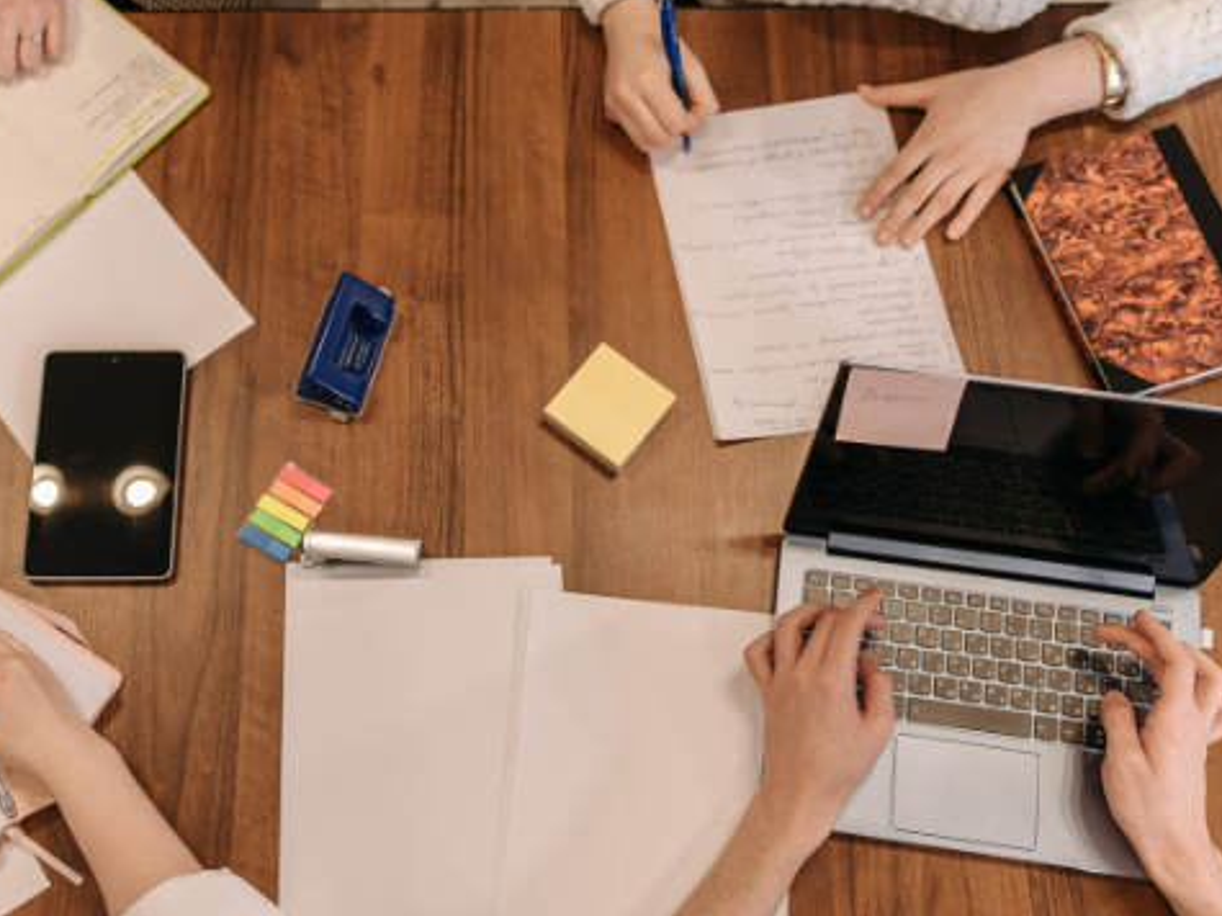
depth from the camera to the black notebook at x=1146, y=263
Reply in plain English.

I'd estimate 34.3 inches.

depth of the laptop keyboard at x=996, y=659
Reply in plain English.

I'd estimate 31.6 inches.

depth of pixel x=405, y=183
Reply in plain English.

I'd estimate 36.8 inches.

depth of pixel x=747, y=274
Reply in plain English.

I'd estimate 35.3 inches.

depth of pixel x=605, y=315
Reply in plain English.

I'd estimate 35.3 inches.

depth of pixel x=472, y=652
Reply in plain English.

I'd estimate 32.5 inches.

